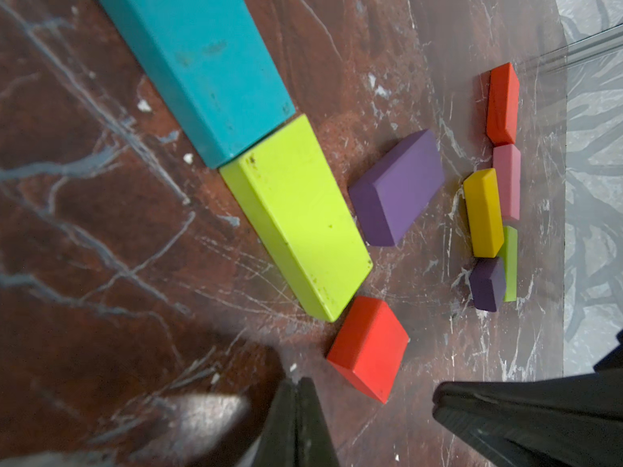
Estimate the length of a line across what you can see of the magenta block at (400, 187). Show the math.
Actual size ≈ 3.3 cm
Opposite edges: (376, 163), (423, 210)
Apparent size = √((423 - 376)² + (210 - 163)²) = 66 px
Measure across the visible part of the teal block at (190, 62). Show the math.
Actual size ≈ 3.1 cm
Opposite edges: (155, 86), (253, 22)
Apparent size = √((253 - 155)² + (86 - 22)²) = 117 px
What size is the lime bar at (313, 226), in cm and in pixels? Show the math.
Actual size ≈ 5.9 cm
Opposite edges: (261, 141), (354, 294)
Apparent size = √((354 - 261)² + (294 - 141)²) = 179 px
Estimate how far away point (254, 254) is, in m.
0.091
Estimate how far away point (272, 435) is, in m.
0.069
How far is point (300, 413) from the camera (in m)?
0.077
